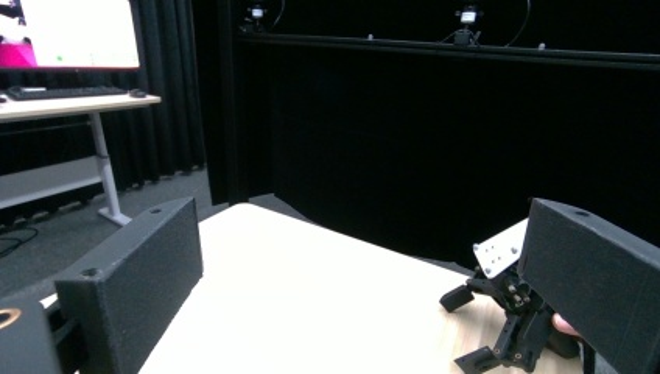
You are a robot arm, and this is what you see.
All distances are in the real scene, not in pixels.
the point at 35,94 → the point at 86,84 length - 39 cm
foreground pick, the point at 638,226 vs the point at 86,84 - the point at 638,226
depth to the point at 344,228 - 163 cm
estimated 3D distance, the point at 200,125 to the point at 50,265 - 144 cm
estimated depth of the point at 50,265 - 157 cm
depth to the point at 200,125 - 269 cm
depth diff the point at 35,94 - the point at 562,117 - 47 cm
